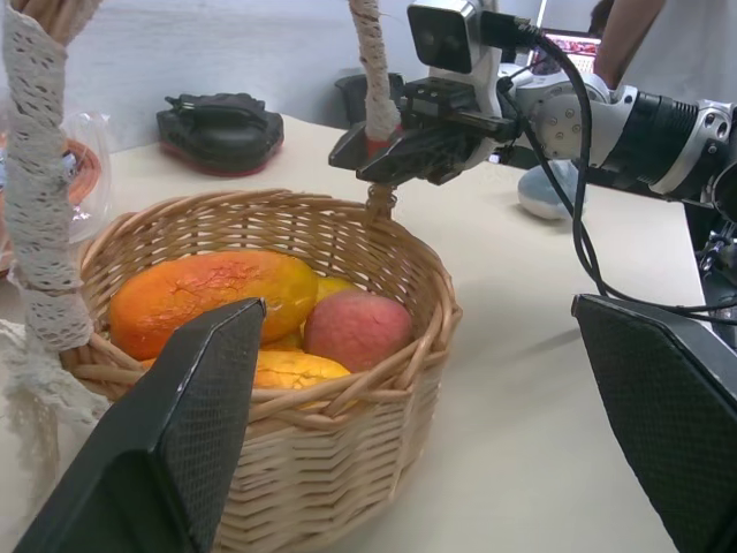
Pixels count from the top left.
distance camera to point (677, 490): 6.7 centimetres
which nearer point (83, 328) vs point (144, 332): Point (83, 328)
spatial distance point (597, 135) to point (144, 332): 30.6 centimetres
